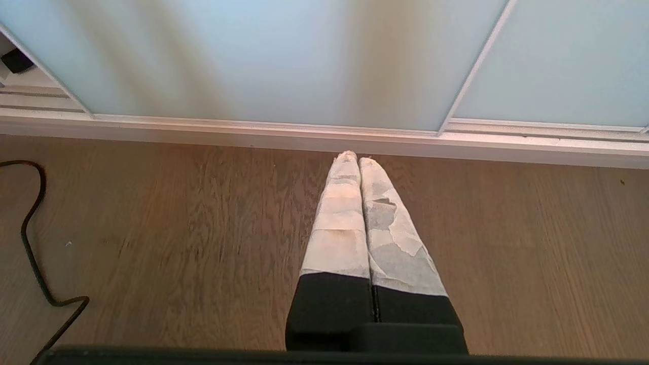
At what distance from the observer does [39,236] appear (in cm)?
70.7

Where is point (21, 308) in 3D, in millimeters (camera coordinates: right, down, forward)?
(-605, 248, 645)

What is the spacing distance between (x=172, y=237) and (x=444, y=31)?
0.664 m

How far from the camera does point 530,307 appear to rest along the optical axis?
66.7 cm

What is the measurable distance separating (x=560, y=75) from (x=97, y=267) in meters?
0.978

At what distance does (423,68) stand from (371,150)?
0.258 metres

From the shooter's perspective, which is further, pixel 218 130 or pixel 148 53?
pixel 218 130

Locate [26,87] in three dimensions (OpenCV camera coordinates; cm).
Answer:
(-73.4, -23.4, 79.5)

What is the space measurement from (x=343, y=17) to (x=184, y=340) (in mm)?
644

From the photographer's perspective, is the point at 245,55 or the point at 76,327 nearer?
the point at 245,55

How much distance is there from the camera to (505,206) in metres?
0.759

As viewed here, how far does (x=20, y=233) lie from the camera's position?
2.323 ft

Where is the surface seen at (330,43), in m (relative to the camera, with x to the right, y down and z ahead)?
(0.007, -0.235, 0.550)

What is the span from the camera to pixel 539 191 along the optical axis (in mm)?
777

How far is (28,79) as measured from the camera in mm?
806

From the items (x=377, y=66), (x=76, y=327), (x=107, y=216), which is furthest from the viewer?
(x=107, y=216)

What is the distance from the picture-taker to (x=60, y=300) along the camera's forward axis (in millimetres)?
652

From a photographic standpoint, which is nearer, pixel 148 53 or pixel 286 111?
pixel 148 53

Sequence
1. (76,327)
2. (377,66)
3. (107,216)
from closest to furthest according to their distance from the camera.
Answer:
1. (377,66)
2. (76,327)
3. (107,216)

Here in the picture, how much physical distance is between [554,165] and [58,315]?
1.151 meters

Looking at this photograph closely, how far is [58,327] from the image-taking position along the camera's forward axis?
63.1 cm

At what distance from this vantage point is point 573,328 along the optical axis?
652 mm

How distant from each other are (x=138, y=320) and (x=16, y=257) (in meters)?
0.309
